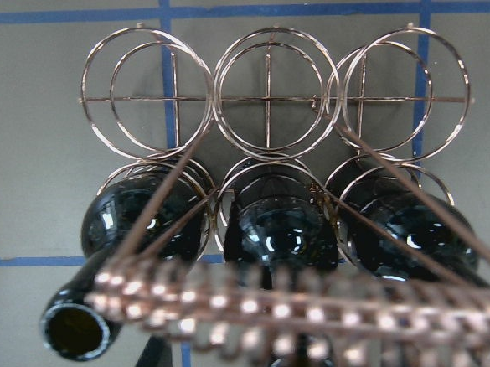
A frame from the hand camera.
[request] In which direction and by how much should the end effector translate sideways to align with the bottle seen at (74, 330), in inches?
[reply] 3.0 in left
